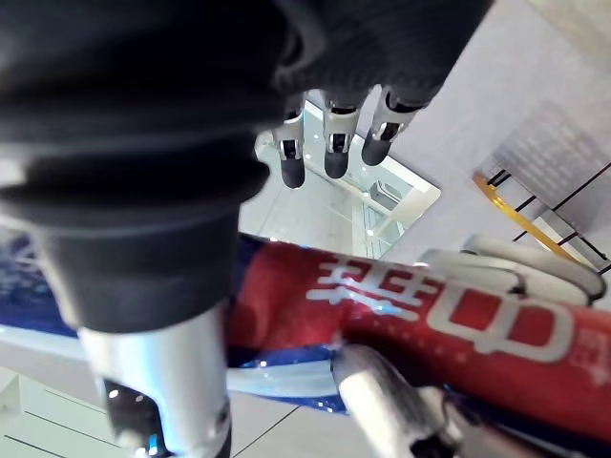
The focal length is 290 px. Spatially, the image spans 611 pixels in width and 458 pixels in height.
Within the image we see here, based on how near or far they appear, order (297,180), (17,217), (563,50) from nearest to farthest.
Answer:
(17,217), (297,180), (563,50)

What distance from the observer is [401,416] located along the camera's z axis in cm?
7.0

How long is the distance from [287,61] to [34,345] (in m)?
0.144

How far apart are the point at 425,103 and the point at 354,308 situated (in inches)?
3.30

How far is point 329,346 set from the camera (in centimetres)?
8.6

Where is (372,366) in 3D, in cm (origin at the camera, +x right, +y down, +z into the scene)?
(2.0, 3.4, 7.7)

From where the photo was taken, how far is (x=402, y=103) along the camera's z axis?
0.382 feet

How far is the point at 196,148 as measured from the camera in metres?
0.053

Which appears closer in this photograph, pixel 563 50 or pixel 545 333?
pixel 545 333

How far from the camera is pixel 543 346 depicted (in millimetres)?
70

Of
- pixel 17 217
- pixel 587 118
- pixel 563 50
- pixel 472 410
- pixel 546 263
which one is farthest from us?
pixel 587 118

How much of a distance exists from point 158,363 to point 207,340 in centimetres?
1.2

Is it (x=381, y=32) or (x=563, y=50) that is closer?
(x=381, y=32)

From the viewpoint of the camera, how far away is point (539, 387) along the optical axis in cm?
6.8

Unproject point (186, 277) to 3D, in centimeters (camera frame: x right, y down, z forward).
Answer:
(-2.4, 0.9, 6.3)

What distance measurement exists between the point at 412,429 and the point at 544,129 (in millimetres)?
665

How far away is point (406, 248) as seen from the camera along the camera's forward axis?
0.697 metres

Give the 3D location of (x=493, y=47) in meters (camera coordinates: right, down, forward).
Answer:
(0.315, -0.308, 0.464)

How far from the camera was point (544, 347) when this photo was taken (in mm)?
70

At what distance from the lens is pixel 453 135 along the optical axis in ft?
1.799

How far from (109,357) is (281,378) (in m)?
0.047

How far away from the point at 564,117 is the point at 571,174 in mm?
117

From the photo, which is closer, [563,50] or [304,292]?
[304,292]
